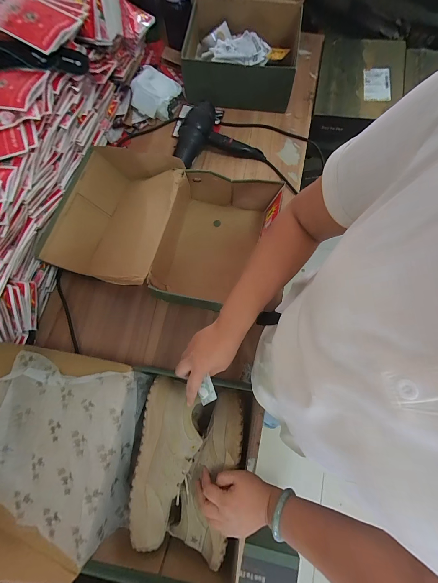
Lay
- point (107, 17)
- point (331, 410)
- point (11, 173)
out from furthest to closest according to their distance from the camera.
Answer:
point (107, 17), point (11, 173), point (331, 410)

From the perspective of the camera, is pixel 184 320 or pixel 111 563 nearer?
pixel 111 563

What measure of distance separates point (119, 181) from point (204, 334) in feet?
1.756

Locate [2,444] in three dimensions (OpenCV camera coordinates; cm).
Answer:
(-39.9, 28.3, 45.2)

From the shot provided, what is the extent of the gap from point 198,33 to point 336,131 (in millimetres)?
593

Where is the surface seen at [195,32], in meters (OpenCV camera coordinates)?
(-0.080, -0.887, 0.839)

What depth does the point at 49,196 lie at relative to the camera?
0.590 m

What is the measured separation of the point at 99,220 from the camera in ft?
2.229

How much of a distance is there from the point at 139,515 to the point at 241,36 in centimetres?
115.8

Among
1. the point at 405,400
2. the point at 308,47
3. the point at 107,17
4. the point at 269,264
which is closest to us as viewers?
the point at 405,400

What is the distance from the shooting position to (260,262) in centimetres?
36.0

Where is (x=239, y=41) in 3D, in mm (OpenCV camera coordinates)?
(57, -690, 676)

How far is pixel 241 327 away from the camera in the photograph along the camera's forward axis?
0.383 meters

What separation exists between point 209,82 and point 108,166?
0.396 metres

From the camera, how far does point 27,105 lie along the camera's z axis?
1.624ft

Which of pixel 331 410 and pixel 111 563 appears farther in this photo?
pixel 111 563

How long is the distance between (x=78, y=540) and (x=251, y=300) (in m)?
0.484

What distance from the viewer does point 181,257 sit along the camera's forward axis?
660mm

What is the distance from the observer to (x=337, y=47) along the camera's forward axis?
798 millimetres

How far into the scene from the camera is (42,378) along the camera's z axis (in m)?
0.513

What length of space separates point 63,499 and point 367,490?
51.4 cm

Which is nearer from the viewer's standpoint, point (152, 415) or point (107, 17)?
point (152, 415)

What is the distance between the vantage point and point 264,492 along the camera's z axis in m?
0.387
